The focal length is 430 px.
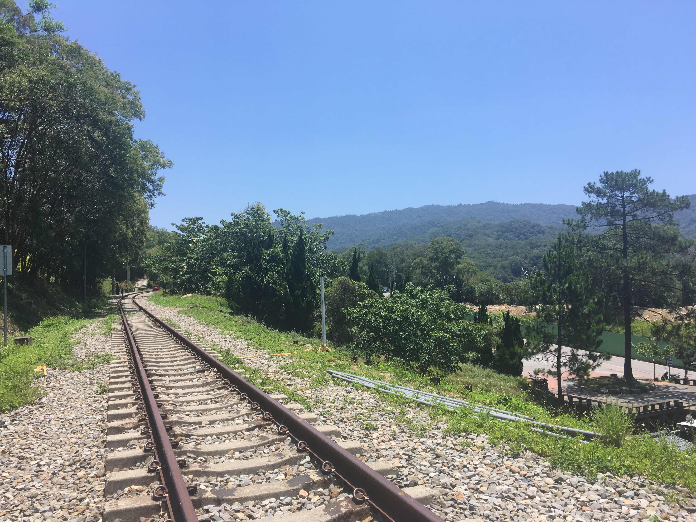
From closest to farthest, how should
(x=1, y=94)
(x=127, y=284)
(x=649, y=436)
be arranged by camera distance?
(x=649, y=436), (x=1, y=94), (x=127, y=284)

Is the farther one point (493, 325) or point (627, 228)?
point (493, 325)

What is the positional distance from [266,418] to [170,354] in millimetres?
6020

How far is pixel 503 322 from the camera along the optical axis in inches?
1393

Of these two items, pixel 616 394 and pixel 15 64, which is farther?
pixel 616 394

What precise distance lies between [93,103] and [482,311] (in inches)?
1095

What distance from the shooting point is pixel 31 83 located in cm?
1634

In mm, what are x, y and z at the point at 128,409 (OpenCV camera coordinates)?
(-2850, 1927, 5586)

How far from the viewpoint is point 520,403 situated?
739 centimetres

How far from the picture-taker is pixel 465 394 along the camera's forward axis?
26.9ft

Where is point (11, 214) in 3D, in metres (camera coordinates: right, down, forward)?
(-14.23, -1.95, 18.23)

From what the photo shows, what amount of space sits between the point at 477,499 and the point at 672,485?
1783 mm

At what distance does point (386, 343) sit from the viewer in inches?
590

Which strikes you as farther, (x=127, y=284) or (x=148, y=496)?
(x=127, y=284)

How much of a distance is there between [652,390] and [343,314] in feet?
64.8

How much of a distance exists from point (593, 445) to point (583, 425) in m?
1.73

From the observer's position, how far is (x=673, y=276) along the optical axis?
82.1ft

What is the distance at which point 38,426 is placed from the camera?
215 inches

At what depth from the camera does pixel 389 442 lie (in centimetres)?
460

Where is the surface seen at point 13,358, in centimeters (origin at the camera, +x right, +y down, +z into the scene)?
(-715, 208, 921)

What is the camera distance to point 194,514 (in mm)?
2807

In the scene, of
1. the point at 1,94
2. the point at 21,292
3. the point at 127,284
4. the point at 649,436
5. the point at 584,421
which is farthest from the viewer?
the point at 127,284

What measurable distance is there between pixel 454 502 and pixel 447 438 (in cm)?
152
